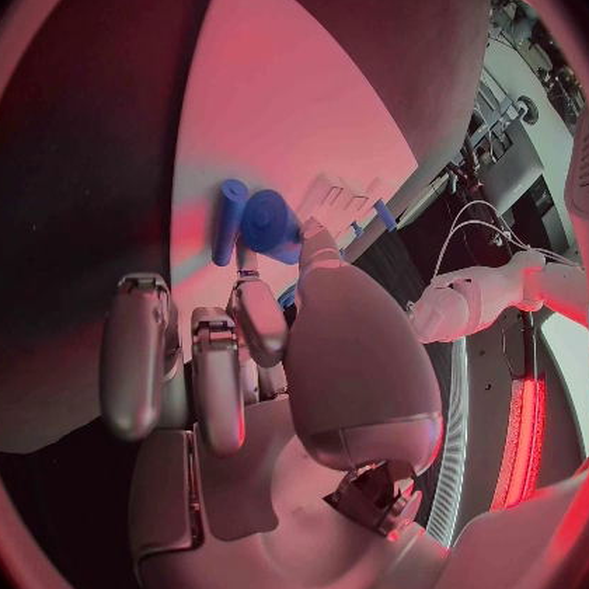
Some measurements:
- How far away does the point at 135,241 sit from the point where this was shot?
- approx. 7.9 centimeters
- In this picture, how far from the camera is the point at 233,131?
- approx. 7.0 centimeters
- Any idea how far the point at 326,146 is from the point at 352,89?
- approx. 3.8 centimeters
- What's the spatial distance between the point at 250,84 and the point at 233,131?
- approx. 1.9 centimeters
